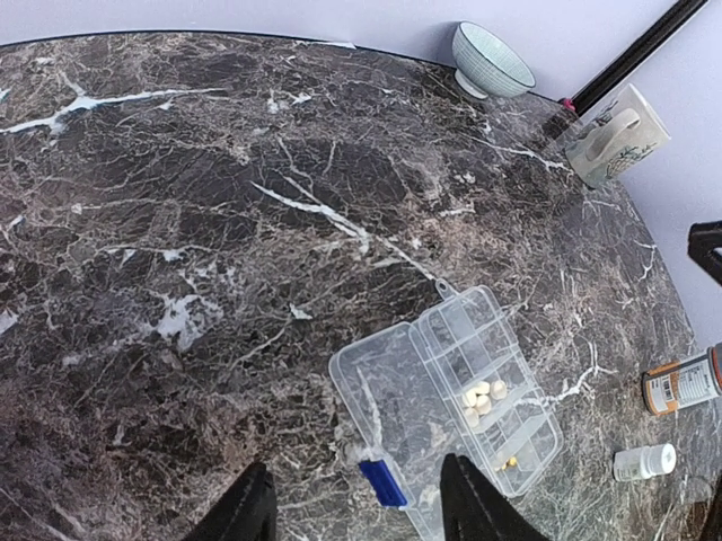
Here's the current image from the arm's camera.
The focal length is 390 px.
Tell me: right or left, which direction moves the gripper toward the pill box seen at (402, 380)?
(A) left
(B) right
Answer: B
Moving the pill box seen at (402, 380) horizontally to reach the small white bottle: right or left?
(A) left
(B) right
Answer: B
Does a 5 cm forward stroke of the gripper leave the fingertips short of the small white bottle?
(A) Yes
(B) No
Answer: A
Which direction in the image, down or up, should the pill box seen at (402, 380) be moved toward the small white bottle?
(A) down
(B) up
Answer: A
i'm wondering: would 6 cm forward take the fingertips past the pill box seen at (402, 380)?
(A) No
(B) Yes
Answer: A
